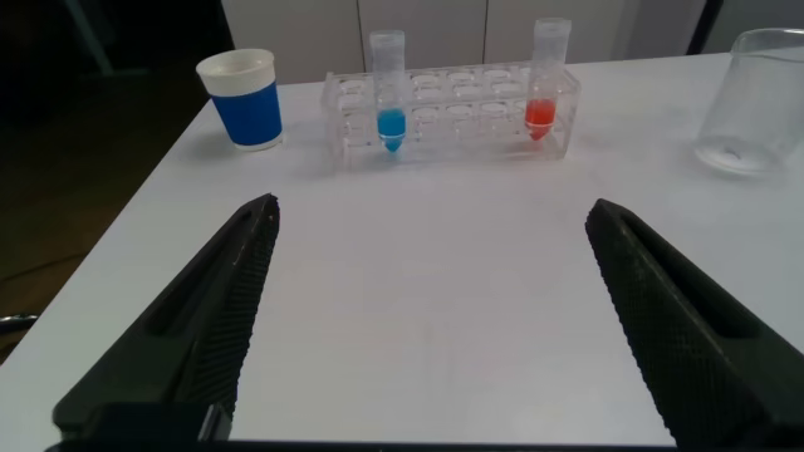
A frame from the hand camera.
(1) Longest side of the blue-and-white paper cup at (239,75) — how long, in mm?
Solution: I'd put the blue-and-white paper cup at (239,75) at 108 mm.
